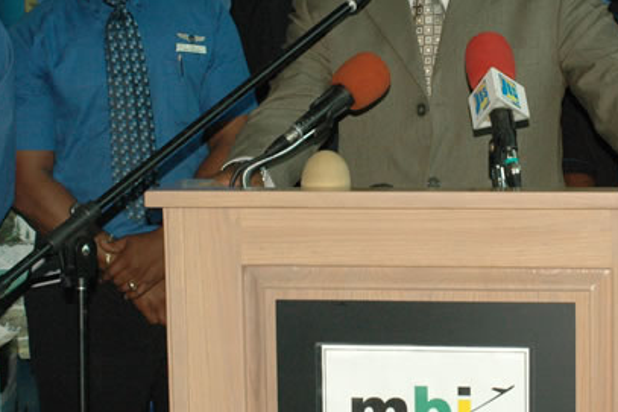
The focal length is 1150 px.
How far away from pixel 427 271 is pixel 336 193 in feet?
0.57

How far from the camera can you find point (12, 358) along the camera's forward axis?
422cm

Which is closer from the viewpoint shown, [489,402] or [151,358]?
[489,402]

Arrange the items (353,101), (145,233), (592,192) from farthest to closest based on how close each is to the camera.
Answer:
(145,233) > (353,101) > (592,192)

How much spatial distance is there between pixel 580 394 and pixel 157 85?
222cm

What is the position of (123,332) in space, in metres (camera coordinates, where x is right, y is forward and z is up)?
(-0.57, 3.62, -0.39)

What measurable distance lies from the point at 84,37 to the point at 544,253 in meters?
2.32

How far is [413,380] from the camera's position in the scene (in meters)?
1.66

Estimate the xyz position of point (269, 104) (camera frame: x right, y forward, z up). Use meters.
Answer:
(-0.08, 2.36, 0.21)

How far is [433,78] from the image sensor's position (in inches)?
97.2

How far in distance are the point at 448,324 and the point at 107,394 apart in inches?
86.8

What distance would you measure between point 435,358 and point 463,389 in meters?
0.06

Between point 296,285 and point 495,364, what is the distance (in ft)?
1.03

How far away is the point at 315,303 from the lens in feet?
5.59

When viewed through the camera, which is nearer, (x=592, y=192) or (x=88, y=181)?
(x=592, y=192)

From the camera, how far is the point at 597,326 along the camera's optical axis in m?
1.63

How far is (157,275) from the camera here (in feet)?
11.6

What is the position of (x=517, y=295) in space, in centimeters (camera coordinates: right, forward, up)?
(30, 164, -13)

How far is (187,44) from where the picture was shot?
11.9ft

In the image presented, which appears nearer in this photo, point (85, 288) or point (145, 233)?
point (85, 288)

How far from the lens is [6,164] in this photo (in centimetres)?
349

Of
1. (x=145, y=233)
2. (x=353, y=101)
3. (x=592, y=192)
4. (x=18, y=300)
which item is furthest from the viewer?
(x=18, y=300)

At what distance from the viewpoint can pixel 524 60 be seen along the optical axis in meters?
2.46
